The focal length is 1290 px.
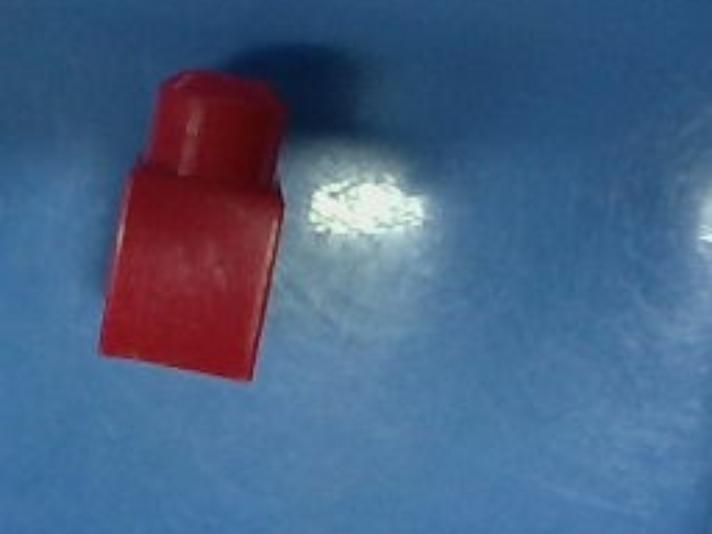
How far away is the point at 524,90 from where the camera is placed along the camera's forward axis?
27.9 centimetres

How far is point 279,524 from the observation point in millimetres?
300

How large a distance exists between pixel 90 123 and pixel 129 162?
0.012 meters

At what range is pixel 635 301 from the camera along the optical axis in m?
0.293

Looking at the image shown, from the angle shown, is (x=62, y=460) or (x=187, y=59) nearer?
(x=187, y=59)

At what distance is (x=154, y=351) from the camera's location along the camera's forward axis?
254mm

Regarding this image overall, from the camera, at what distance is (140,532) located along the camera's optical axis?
0.979 feet

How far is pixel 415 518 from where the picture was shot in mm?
302

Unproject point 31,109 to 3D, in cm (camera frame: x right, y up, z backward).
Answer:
(-7.0, 3.4, -27.1)

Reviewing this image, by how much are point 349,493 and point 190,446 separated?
1.47 inches

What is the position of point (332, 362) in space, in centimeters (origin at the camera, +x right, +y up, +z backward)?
(-0.6, -2.1, -29.2)

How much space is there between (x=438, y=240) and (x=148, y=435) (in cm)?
7.8

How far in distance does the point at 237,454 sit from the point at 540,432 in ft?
0.223

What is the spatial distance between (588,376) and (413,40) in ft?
0.279

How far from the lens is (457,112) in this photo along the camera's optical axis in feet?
0.915

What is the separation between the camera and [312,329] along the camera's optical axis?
29.0 centimetres

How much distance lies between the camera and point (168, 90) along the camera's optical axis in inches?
10.06

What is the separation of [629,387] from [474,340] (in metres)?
0.036

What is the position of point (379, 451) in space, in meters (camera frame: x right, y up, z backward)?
(0.005, -0.041, -0.298)

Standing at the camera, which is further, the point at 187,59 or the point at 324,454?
the point at 324,454
